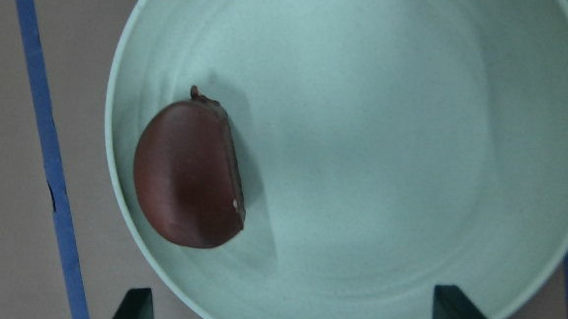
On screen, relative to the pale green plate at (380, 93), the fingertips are lower.
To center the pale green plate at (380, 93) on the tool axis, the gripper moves 4 centimetres to the right and 7 centimetres up.
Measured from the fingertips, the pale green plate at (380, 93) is 10 centimetres away.
